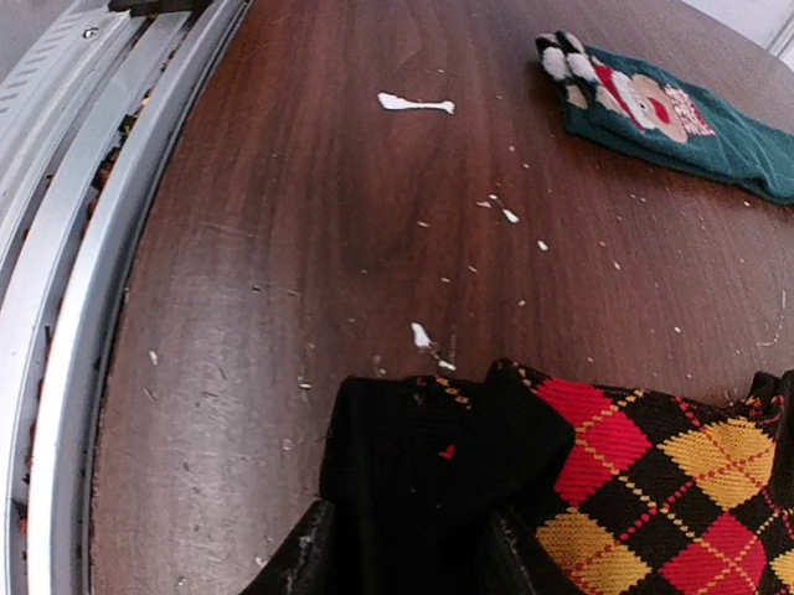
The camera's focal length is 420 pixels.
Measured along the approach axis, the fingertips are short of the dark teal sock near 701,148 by 12.5 cm.
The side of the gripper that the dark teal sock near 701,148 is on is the right.
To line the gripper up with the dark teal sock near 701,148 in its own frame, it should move 15.4 cm to the right and 8.9 cm up.
